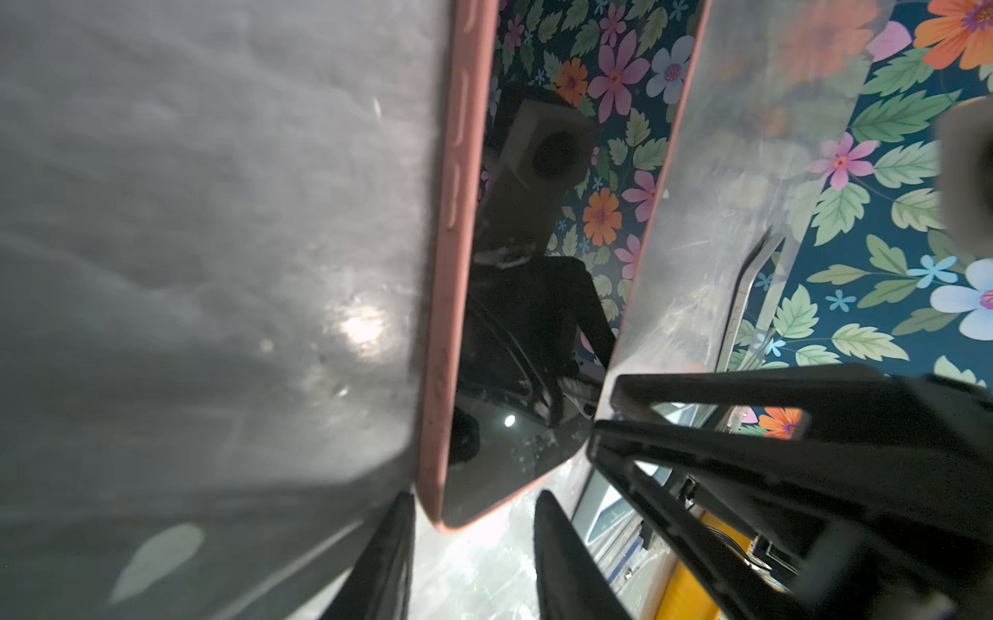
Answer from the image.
Would you say the salmon-pink phone case located at (474, 37) is less than 6 cm from the gripper's fingertips?
Options: Yes | No

No

